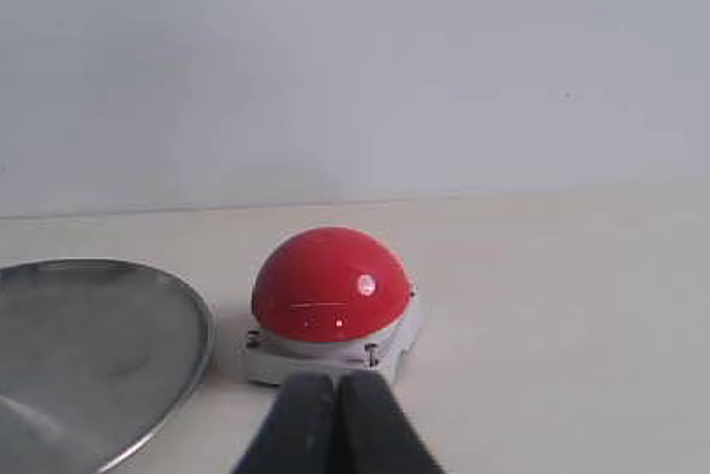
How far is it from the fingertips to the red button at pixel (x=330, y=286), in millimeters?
345

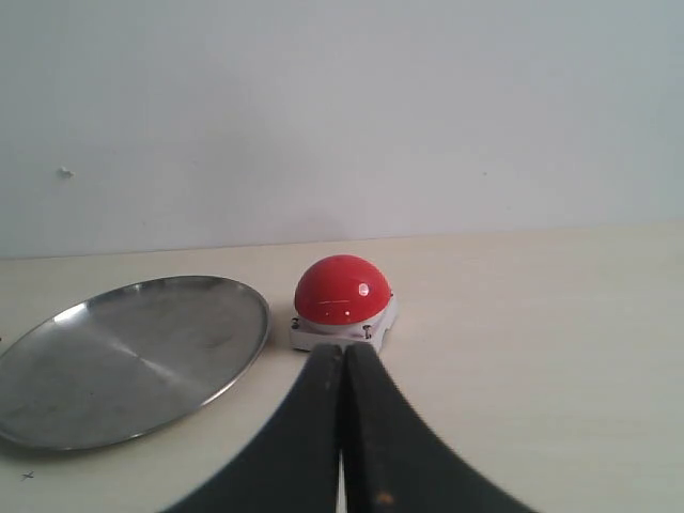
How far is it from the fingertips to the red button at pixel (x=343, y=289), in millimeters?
345

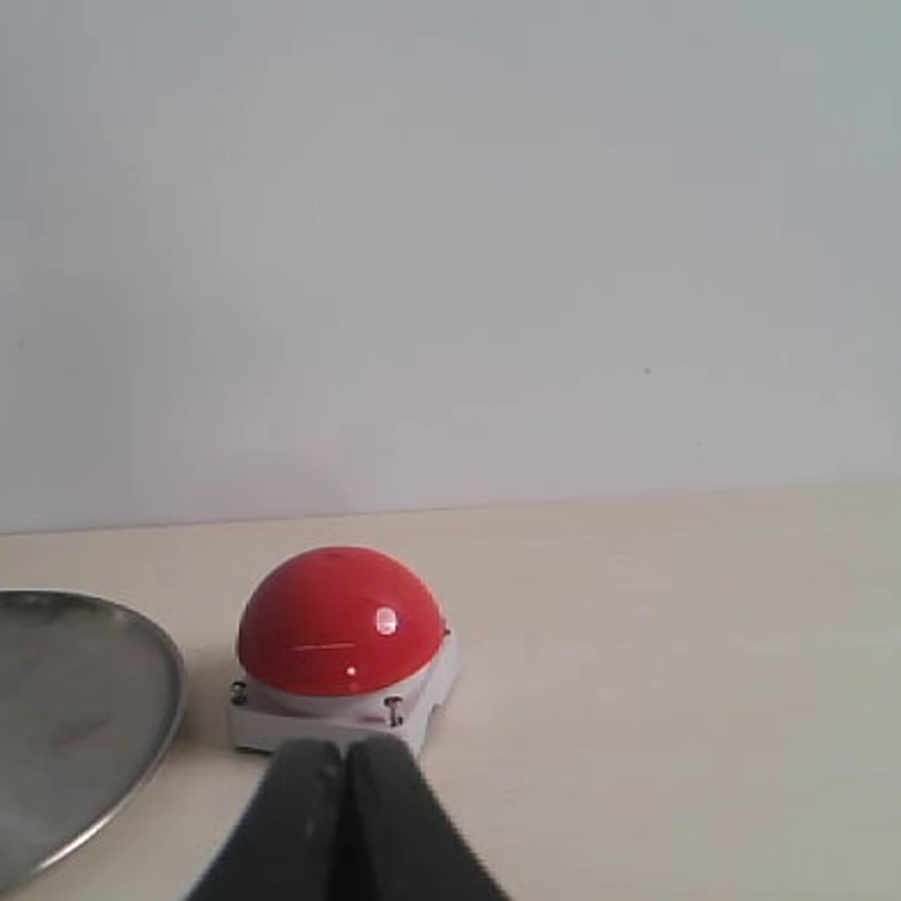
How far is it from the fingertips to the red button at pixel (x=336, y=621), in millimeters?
346

